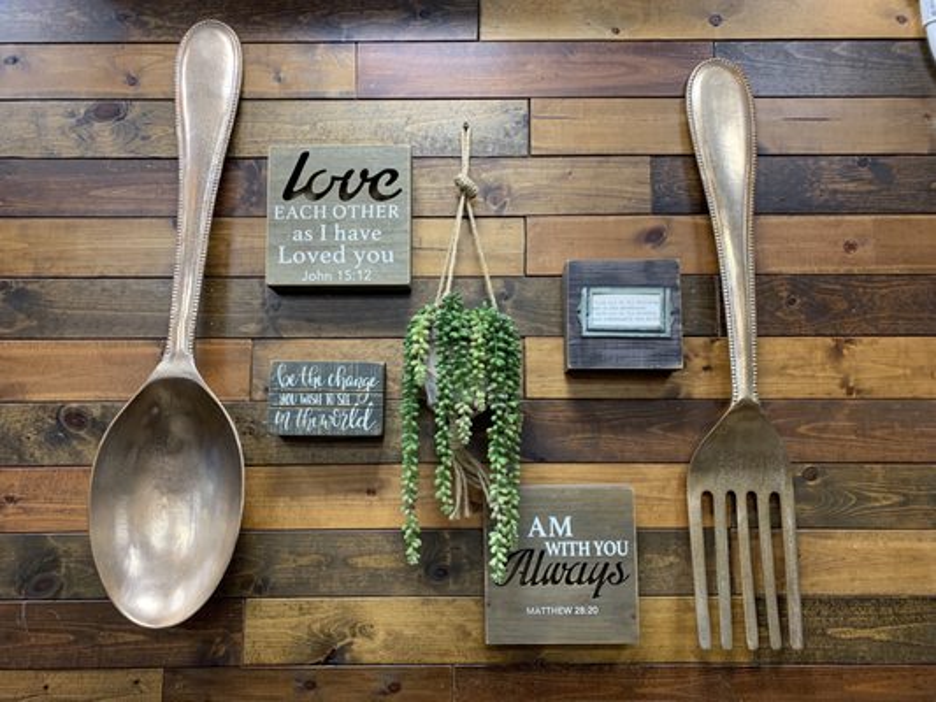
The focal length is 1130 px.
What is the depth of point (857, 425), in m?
1.520
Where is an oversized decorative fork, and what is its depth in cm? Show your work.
Pixel: (745, 427)
Edge pixels: (713, 58), (750, 648)
Size in pixels = √((750 - 713)² + (648 - 58)²) = 591 px
True size ≈ 78.6 cm
Depth = focal length × true size / size in pixels = 1130 × 78.6 / 591 = 150.3 cm
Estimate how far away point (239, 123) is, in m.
1.575
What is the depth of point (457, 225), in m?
1.531
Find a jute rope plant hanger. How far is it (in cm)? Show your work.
Pixel: (462, 395)
Edge pixels: (466, 125), (494, 578)
Size in pixels = √((494 - 466)² + (578 - 125)²) = 454 px
True size ≈ 57.9 cm
Depth = focal length × true size / size in pixels = 1130 × 57.9 / 454 = 144.1 cm
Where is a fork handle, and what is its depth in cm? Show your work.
Pixel: (729, 202)
Edge pixels: (715, 58), (747, 399)
Size in pixels = √((747 - 715)² + (399 - 58)²) = 342 px
True size ≈ 46.6 cm
Depth = focal length × true size / size in pixels = 1130 × 46.6 / 342 = 154.0 cm
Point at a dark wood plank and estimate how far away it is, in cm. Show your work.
Pixel: (527, 67)
Edge pixels: (359, 71), (710, 53)
Size in pixels = √((710 - 359)² + (71 - 53)²) = 351 px
True size ≈ 49.5 cm
Depth = focal length × true size / size in pixels = 1130 × 49.5 / 351 = 159.4 cm
